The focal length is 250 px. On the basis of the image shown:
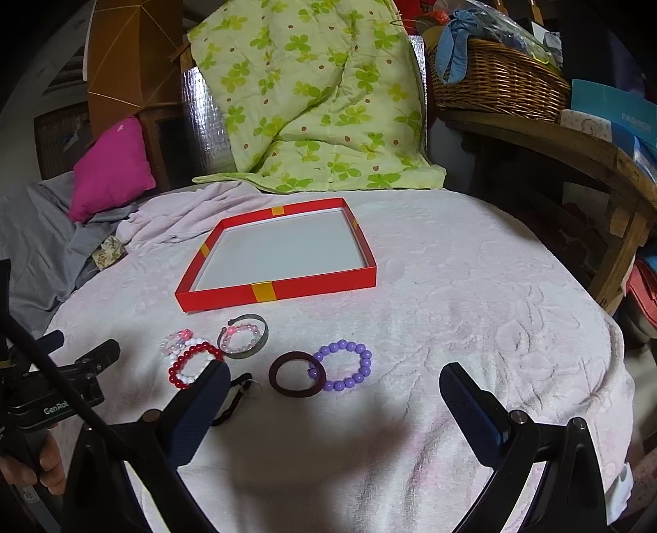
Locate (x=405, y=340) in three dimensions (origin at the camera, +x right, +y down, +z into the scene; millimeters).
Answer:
(75, 54, 249)

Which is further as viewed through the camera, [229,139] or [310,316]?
[229,139]

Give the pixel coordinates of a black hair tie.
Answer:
(236, 400)

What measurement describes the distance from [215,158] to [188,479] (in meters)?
1.138

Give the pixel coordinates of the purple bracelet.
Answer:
[347,365]

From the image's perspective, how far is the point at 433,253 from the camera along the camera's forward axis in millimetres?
371

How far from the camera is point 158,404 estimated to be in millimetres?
200

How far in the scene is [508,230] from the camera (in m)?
0.430

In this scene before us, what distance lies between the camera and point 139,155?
0.601 m

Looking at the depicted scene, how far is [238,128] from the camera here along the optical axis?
76.5cm

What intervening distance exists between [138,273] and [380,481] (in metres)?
0.557

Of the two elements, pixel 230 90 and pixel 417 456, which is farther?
pixel 230 90

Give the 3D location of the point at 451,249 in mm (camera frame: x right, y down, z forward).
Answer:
(194, -64, 378)

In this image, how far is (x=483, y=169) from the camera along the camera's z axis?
845 mm

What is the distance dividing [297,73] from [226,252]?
0.728m

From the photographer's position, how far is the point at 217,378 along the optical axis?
0.091 meters

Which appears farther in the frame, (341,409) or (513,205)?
(513,205)

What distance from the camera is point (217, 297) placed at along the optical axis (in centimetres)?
29.5

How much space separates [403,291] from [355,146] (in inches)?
24.87
